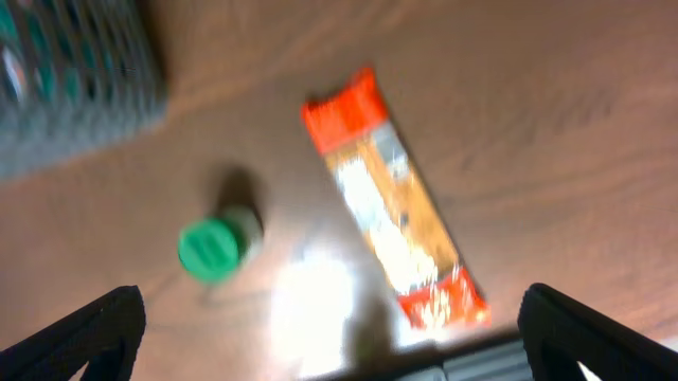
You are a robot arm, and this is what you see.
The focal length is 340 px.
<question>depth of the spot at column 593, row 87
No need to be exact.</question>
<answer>37 cm or so.</answer>
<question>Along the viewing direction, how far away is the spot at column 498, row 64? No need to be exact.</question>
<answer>It's roughly 38 cm from the lens.</answer>
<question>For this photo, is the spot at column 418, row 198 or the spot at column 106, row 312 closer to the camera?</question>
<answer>The spot at column 106, row 312 is closer to the camera.</answer>
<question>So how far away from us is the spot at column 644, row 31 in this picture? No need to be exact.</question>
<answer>36 cm or so.</answer>
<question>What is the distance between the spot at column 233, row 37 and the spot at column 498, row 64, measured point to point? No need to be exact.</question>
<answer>approx 30 cm</answer>
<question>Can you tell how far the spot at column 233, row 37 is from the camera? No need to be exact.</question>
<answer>40 cm or so.</answer>
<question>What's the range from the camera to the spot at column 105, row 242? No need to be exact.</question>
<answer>About 45 cm from the camera.</answer>
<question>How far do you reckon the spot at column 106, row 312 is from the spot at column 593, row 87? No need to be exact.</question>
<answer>It's about 46 cm.</answer>
